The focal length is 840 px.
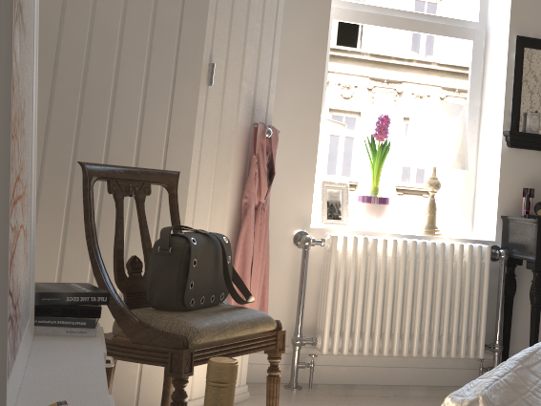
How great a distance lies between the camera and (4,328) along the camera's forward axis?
1409 mm

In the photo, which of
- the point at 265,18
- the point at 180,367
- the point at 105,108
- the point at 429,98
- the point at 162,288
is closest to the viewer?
the point at 180,367

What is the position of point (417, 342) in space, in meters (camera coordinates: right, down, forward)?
(0.67, 0.63, 3.89)

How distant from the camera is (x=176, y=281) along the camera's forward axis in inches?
99.2

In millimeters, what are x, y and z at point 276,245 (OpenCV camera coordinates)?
(29, 186, 3903)

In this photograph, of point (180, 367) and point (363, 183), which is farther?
point (363, 183)

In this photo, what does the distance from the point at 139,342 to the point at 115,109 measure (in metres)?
0.99

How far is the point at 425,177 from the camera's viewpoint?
4320 mm

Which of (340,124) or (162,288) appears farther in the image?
(340,124)

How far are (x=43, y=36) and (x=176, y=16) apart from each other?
0.47 m

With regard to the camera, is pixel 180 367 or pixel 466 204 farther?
pixel 466 204

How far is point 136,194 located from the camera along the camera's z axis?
283 centimetres

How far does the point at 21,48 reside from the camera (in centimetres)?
173

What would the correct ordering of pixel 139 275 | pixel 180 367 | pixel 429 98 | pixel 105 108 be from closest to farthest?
pixel 180 367, pixel 139 275, pixel 105 108, pixel 429 98

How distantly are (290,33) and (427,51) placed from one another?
84cm

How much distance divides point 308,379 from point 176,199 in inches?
53.5

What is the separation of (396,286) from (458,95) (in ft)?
3.65

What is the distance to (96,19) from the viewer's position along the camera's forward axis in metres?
3.06

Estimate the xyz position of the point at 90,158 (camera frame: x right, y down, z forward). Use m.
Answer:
(-0.64, -0.16, 3.08)

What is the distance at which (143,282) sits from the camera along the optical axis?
110 inches

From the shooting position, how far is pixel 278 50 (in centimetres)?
357

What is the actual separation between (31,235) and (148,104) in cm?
104

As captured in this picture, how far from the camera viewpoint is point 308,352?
3.94 metres
